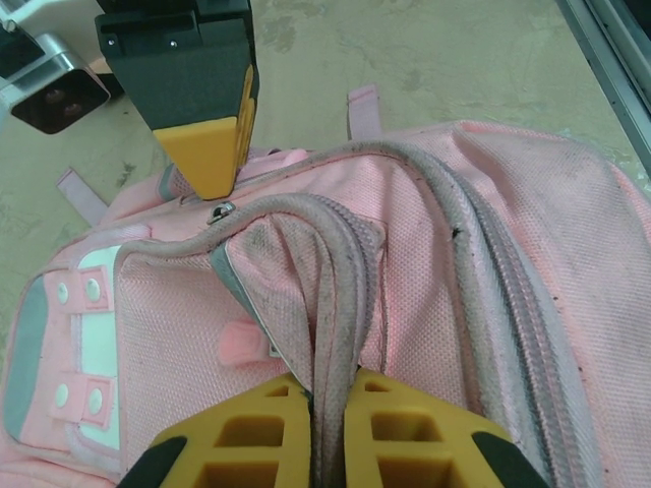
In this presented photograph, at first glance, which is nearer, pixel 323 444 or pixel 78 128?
pixel 323 444

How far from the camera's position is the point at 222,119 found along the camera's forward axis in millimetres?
169

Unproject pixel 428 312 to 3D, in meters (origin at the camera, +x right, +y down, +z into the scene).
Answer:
(0.026, 0.017, 0.095)

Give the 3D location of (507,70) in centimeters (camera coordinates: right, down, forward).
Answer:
(14.5, -13.3, 30.7)

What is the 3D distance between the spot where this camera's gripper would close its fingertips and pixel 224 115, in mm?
124

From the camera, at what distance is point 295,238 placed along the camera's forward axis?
0.314 ft

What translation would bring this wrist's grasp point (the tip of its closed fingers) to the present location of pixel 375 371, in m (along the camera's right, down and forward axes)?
(0.012, -0.003, 0.002)

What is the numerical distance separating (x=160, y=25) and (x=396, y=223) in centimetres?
13.4

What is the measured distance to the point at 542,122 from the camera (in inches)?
10.97

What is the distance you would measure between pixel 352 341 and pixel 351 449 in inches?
0.91

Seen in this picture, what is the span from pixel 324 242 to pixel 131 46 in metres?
0.136

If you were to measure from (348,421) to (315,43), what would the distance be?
408 mm

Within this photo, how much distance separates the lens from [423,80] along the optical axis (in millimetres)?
332

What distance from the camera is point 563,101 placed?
280mm

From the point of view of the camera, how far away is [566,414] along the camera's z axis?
81 mm

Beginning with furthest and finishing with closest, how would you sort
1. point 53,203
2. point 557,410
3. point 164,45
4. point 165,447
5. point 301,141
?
point 53,203 > point 301,141 > point 164,45 > point 557,410 > point 165,447

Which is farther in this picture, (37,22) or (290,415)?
(37,22)

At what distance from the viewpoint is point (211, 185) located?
0.182 meters

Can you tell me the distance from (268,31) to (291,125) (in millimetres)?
151

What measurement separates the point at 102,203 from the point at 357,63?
299mm

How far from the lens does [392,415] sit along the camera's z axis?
7.1cm

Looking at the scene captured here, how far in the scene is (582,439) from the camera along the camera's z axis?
0.264 feet

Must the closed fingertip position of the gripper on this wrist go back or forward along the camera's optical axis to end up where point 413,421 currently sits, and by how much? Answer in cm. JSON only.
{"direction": "back", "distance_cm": 2.3}

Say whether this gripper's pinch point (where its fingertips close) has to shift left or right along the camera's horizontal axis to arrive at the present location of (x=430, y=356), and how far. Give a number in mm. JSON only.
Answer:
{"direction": "right", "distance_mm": 25}

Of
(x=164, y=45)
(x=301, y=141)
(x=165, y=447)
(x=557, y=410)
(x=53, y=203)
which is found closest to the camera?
(x=165, y=447)

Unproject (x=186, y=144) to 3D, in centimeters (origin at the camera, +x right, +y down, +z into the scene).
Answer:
(-5.8, -4.2, 17.1)

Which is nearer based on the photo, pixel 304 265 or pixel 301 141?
pixel 304 265
